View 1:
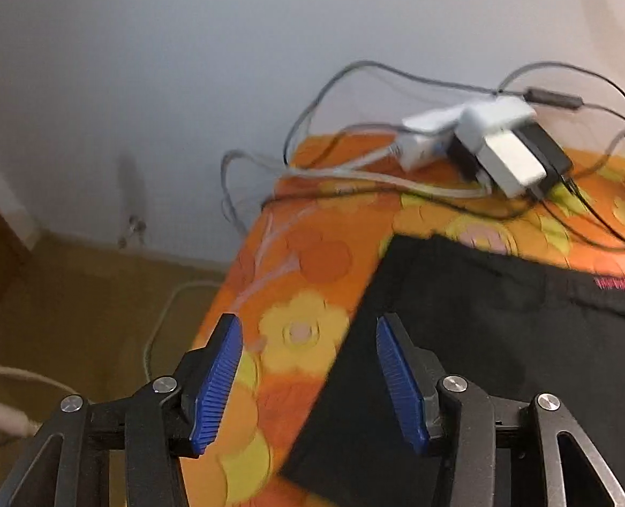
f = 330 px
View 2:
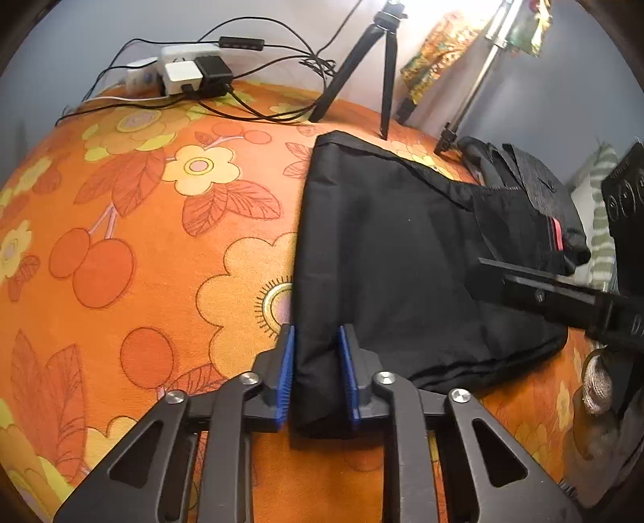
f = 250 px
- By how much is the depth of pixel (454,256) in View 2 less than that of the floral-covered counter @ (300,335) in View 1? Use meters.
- 0.033 meters
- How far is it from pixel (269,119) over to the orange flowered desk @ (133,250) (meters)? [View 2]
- about 0.204 meters
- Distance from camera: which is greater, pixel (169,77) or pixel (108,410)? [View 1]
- pixel (169,77)
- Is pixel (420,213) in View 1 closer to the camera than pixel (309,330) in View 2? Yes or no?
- no
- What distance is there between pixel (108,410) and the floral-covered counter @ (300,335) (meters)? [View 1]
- about 0.166 meters
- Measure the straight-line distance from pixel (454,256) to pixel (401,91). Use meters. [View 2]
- about 0.321 meters
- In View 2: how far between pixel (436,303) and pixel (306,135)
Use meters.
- about 0.208 meters
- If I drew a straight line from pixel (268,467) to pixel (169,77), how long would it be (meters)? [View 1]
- about 0.472 meters
